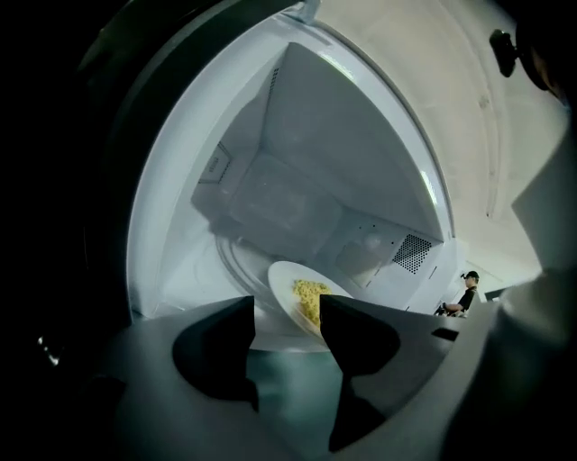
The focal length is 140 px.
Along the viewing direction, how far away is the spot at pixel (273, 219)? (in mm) Estimated at 346 millimeters.
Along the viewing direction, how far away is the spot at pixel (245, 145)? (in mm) Estimated at 194 millimeters.
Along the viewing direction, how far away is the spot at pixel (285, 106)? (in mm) Estimated at 100 millimeters.
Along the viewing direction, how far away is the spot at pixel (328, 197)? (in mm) Estimated at 357 millimeters.
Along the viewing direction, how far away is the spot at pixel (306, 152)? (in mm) Estimated at 199 millimeters.
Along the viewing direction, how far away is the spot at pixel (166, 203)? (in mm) Estimated at 52 millimeters.
